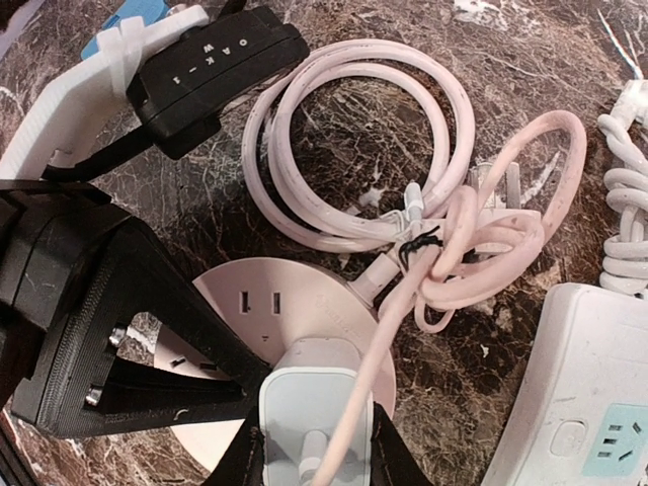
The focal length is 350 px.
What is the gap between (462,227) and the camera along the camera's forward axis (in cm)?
9.3

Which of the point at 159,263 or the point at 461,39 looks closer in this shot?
the point at 159,263

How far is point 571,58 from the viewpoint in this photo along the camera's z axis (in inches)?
5.42

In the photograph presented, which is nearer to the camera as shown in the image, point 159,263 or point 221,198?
point 159,263

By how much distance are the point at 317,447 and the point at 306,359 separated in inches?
0.93

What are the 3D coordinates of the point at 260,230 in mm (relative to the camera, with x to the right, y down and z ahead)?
(-25, -6, 160)

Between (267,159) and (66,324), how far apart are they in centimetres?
11.8

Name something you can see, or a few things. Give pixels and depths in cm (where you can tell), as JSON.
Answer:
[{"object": "thin pink cable", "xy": [405, 294]}, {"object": "white plug", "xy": [314, 400], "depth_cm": 7.7}, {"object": "round pink socket", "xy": [294, 289], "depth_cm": 12.4}]

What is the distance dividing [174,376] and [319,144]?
0.118m

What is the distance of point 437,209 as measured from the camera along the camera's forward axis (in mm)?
141

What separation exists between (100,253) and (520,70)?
0.643 ft

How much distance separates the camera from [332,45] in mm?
157

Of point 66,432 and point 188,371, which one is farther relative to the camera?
point 188,371

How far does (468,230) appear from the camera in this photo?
0.092 m

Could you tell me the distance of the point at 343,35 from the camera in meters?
0.163

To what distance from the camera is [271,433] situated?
0.076m

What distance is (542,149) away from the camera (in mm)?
138

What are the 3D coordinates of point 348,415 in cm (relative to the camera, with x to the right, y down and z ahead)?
(0.8, 4.1, 7.5)
